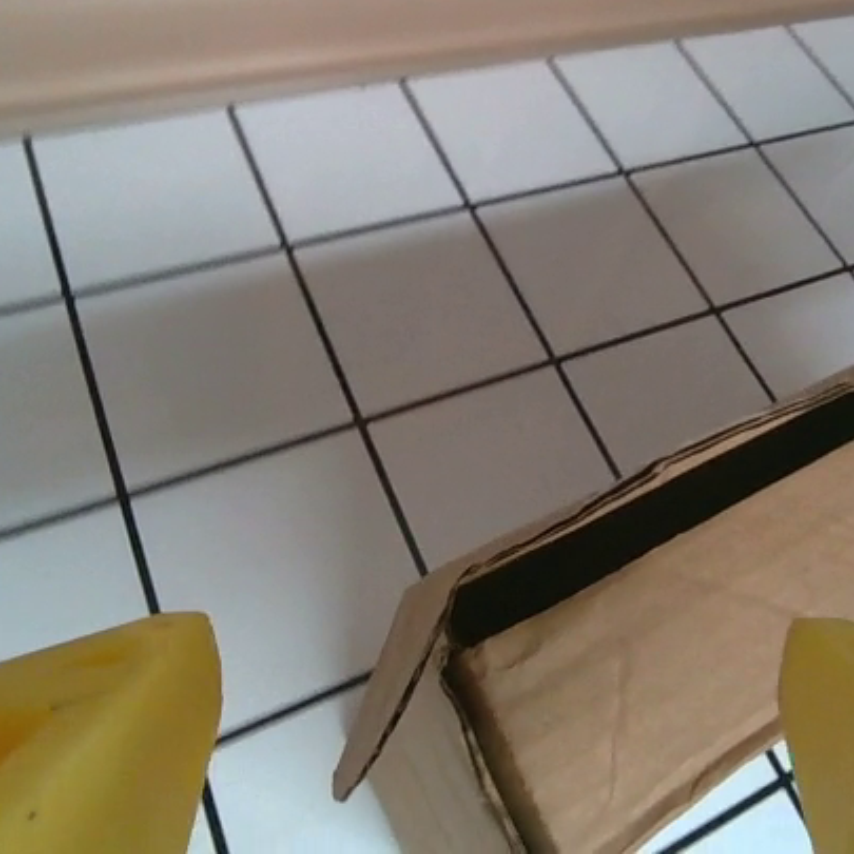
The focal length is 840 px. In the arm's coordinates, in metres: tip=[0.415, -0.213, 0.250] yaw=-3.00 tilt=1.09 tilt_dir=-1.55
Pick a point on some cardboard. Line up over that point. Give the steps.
Cardboard: pixel (572, 680)
Spot straight below the gripper: (331, 842)
Offset right in the image ≈ 0.032 m
Offset up in the image ≈ 0.016 m
Image right, in the arm's axes = (cos(yaw), sin(yaw)) = (cos(-3.00), sin(-3.00)) = (-0.990, -0.141)
Image up, in the arm's axes = (-sin(yaw), cos(yaw)) = (0.141, -0.990)
Move = offset right * image right + offset up * image up = 0.032 * (-0.990, -0.141) + 0.016 * (0.141, -0.990) = (-0.029, -0.020) m
Target = tip + move = (0.415, -0.213) + (-0.029, -0.020) = (0.386, -0.233) m
Length of the move = sqrt((-0.029)^2 + (-0.020)^2) = 0.035 m
Lined up to begin with (within 0.02 m)? 0.035 >= 0.02, so no
